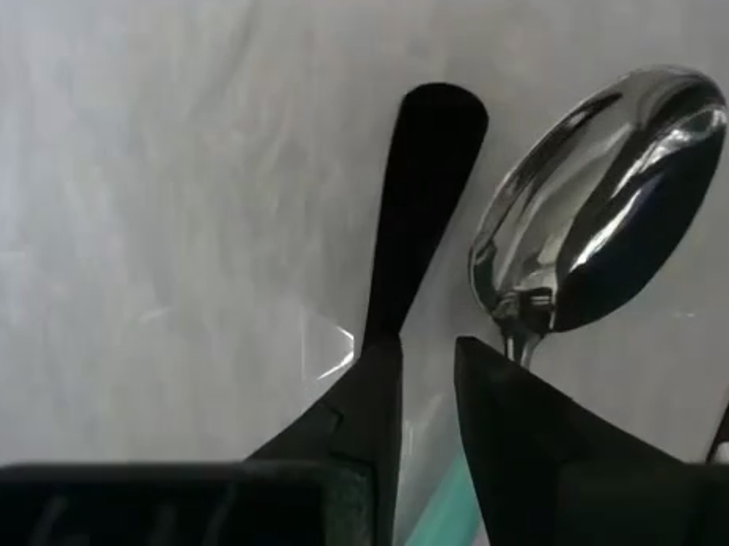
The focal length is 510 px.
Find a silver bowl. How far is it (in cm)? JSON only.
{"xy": [602, 193], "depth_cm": 8.9}
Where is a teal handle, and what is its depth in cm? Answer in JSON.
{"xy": [429, 507], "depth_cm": 13.5}
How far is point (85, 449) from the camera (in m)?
0.116
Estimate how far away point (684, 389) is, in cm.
12.8
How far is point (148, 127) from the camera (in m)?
0.087
